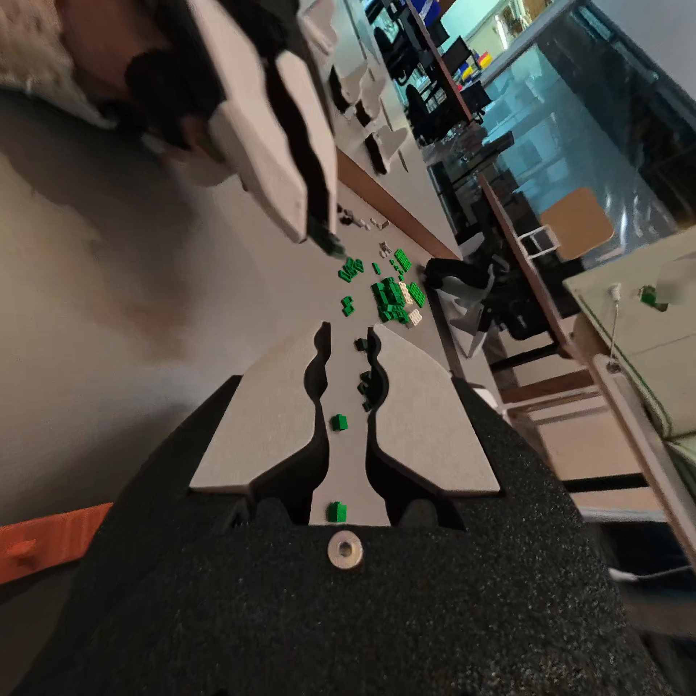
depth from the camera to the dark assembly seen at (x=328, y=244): 14 cm.
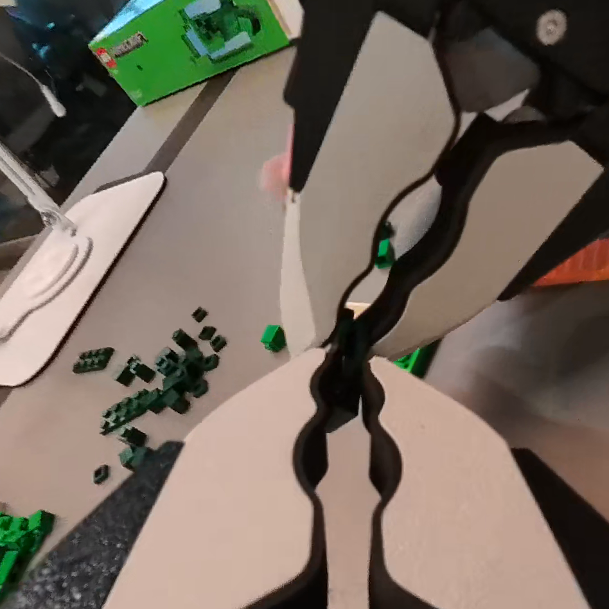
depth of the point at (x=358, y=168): 13 cm.
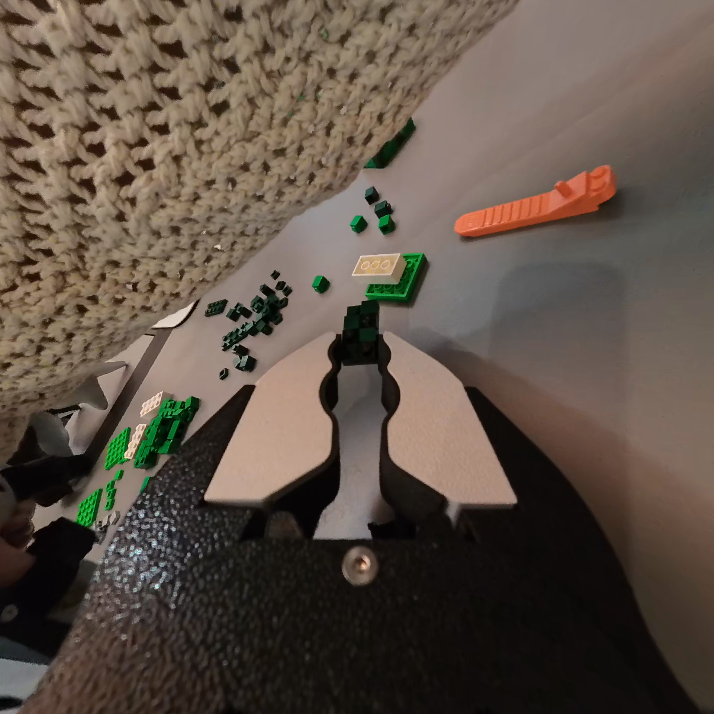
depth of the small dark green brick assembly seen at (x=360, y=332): 14 cm.
